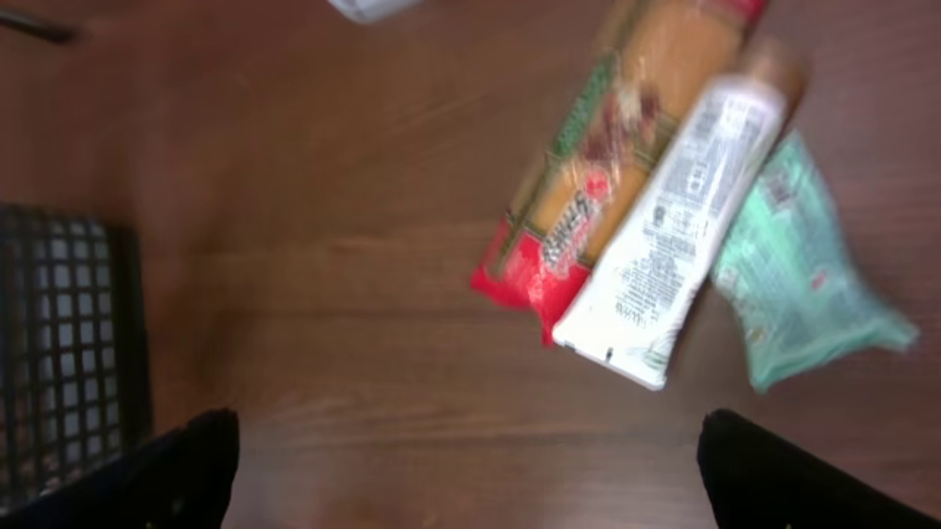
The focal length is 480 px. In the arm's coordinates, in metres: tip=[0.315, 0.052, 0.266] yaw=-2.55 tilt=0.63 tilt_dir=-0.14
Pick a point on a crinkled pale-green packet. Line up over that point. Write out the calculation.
Crinkled pale-green packet: at (815, 316)
Where the gripper would land: (644, 311)
Offset right in the image ≈ 0.090 m
Offset up in the image ≈ 0.001 m
Image right, in the arm's axes = (cos(yaw), sin(yaw)) = (cos(-2.55), sin(-2.55)) = (-0.830, -0.558)
Image up, in the arm's axes = (-sin(yaw), cos(yaw)) = (0.558, -0.830)
Move = offset right · image right + offset up · image up = 0.090 · (-0.830, -0.558) + 0.001 · (0.558, -0.830) = (-0.074, -0.051) m
New position = tip + move = (0.315, 0.052) + (-0.074, -0.051) = (0.241, 0.001) m
Distance to move = √((-0.074)² + (-0.051)²) = 0.090 m
Lined up to begin with (within 0.02 m)? 0.090 ≥ 0.02, so no
